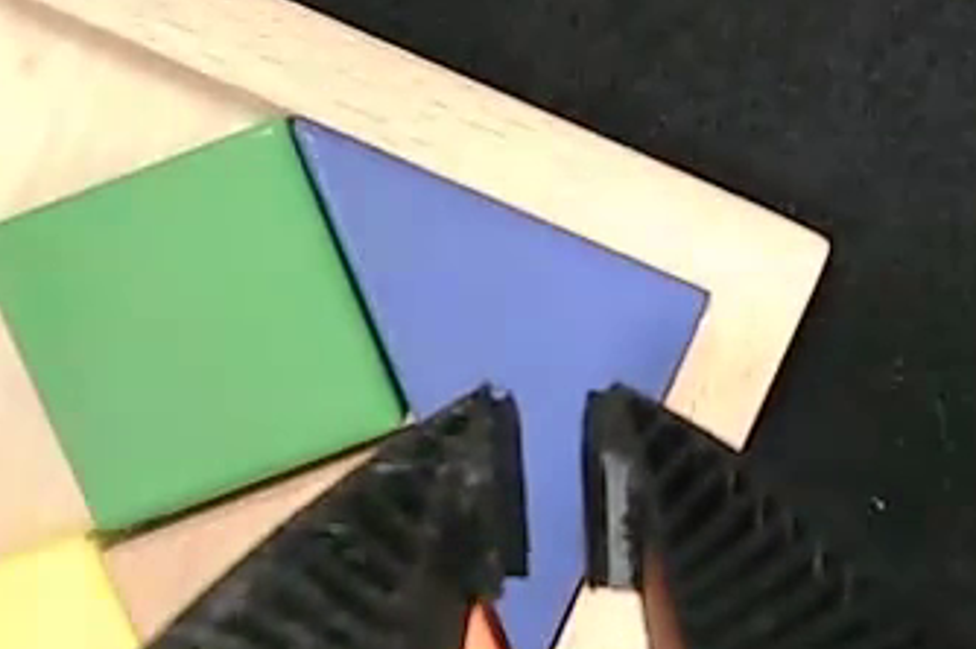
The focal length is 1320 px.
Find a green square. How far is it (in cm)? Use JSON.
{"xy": [182, 308], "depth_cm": 14.3}
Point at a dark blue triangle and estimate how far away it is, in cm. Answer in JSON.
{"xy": [480, 293], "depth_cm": 14.7}
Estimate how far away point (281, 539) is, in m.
0.108
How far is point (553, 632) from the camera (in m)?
0.152
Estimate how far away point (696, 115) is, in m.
0.151
